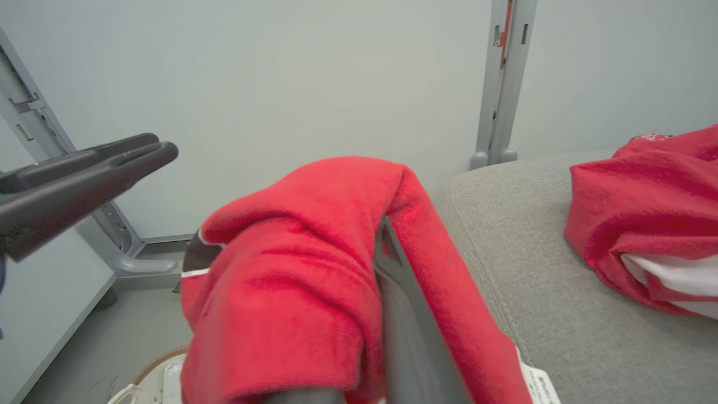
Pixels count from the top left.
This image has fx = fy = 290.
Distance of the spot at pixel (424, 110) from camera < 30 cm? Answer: no
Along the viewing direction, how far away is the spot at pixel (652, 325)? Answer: 19.7 cm
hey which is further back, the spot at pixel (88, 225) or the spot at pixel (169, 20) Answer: the spot at pixel (88, 225)
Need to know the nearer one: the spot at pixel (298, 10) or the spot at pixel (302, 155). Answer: the spot at pixel (298, 10)
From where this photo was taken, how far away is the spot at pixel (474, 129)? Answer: 66.6 cm
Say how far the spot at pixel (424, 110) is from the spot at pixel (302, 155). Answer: 30.1 cm
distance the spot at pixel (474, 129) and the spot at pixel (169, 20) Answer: 66.8 cm
